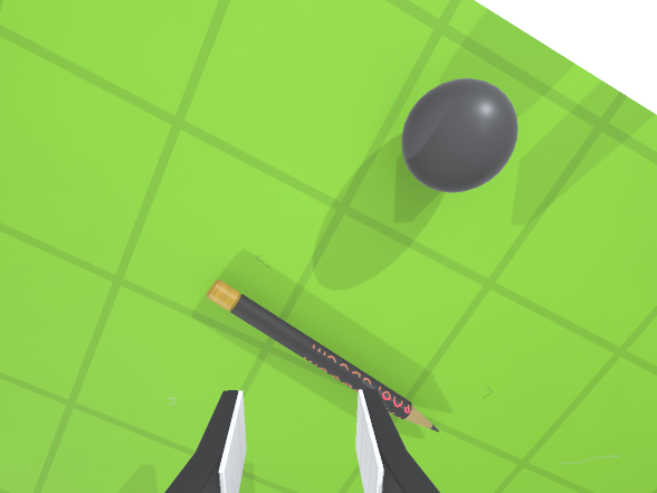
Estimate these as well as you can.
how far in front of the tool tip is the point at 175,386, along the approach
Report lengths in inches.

Around 1.4 inches forward.

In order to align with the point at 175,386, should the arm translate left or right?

Easy: left.

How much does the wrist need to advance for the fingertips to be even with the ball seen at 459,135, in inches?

The ball seen at 459,135: 0.2 inches.

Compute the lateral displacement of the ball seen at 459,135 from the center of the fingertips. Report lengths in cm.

3.8 centimetres right or so.

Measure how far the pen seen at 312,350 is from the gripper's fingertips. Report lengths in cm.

Something like 2.9 centimetres.

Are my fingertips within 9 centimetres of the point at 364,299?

yes

